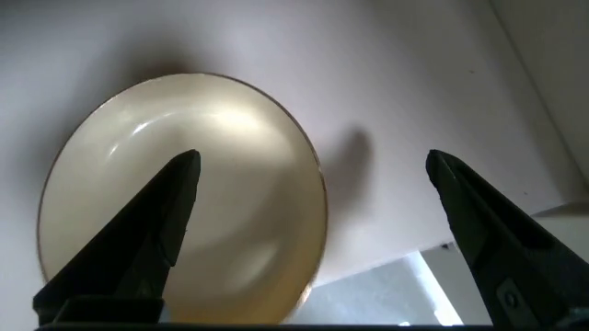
What depth would a depth sensor at the camera report for point x=441, y=307 in cm?
53.0
Estimate the real-world distance between point x=357, y=25 and point x=430, y=130. Report lengths in cm.
9.3
How far does the camera sit from point x=466, y=39 in cm?
20.8
How far off is point x=511, y=150 from whoever took this picture in cm?
19.8
Estimate depth: point x=349, y=229. Report lengths in cm.
20.6
How far is point x=357, y=25 from me, looking through this camera in cm?
22.2
